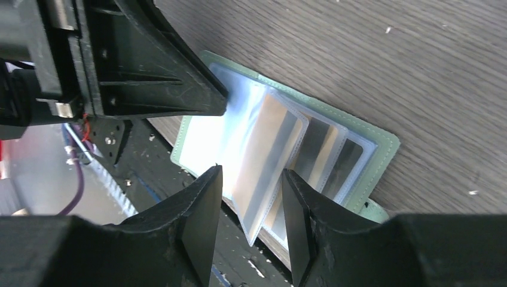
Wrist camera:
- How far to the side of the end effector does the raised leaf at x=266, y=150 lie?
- 10mm to the right.
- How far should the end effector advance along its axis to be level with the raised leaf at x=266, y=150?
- 18mm.
